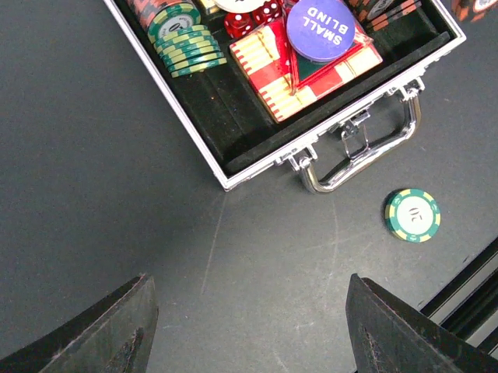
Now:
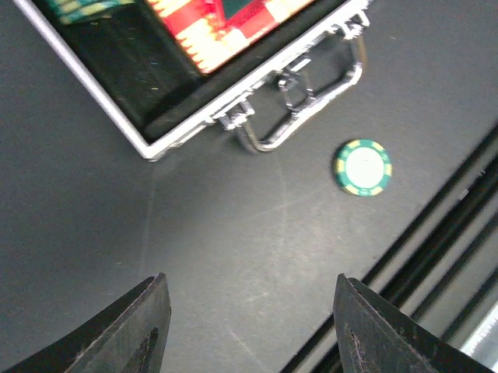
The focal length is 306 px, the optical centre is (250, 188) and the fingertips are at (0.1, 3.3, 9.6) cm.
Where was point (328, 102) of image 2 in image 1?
[383, 152]
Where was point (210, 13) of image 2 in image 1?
[287, 73]
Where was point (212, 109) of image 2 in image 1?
[283, 151]
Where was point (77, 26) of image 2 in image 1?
[180, 77]
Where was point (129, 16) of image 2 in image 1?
[221, 72]
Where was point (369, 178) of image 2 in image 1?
[418, 226]
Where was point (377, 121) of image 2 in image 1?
[429, 173]
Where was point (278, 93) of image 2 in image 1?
[338, 142]
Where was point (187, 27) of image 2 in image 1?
[268, 84]
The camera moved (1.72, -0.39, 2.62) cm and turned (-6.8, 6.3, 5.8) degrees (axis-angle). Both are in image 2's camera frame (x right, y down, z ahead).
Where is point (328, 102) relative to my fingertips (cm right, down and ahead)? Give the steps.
Match in image 1: (383, 152)
Lens distortion: small, but the parallax is too slight for a reliable depth
Estimated depth ≈ 20.4 cm
Right of the camera = (x − centre x) × depth ÷ focal length = (328 − 250) × 20.4 ÷ 306 = 5.2 cm
Down from the camera = (y − centre y) × depth ÷ focal length = (102 − 188) × 20.4 ÷ 306 = -5.7 cm
Offset = (right, down, depth) − fingertips = (5.2, -5.7, 20.4) − (0.1, 3.3, 9.6) = (5.1, -9.0, 10.8) cm
Is that point where the fingertips would close? no
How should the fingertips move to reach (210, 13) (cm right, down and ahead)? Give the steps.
Match in image 1: (287, 73)
Lens distortion: small
Corrected for the turn = (287, 73) rotated by (6.8, -6.3, -5.8) degrees = (240, 29)
Disparity in x = 240 − 210 = 30 px
Pixels from centre = 240 − 250 = -10 px
Depth = (focal length × move right − pixels from centre × move ahead) ÷ disparity = (306 × 1.72 − (-10) × 2.62) ÷ 30 = (526.32 − (-26.2)) ÷ 30 = 552.52 ÷ 30 = 18.4 cm
Right of the camera ≈ -2.4 cm
Down from the camera ≈ -10.7 cm
Offset = (right, down, depth) − fingertips = (-2.4, -10.7, 18.4) − (0.1, 3.3, 9.6) = (-2.5, -14.0, 8.8) cm
Is that point where the fingertips would close? no
